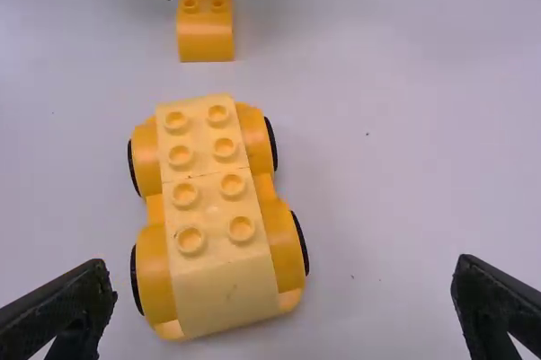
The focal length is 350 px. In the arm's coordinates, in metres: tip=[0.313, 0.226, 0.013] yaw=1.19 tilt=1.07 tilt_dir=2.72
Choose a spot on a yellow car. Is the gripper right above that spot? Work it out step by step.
Yellow car: at (217, 216)
Spot straight below the gripper: (277, 297)
Error right in the image ≈ -0.021 m
Error up in the image ≈ 0.022 m
Image right, in the arm's axes = (cos(yaw), sin(yaw)) = (cos(1.19), sin(1.19)) = (0.372, 0.928)
Image up, in the arm's axes = (-sin(yaw), cos(yaw)) = (-0.928, 0.372)
Move = error right · image right + error up · image up = -0.021 · (0.372, 0.928) + 0.022 · (-0.928, 0.372) = (-0.028, -0.011) m
Goal = tip + move = (0.313, 0.226) + (-0.028, -0.011) = (0.285, 0.215) m
Distance to move = √((-0.028)² + (-0.011)²) = 0.030 m
Lined up (within 0.02 m)? 0.030 ≥ 0.02, so no
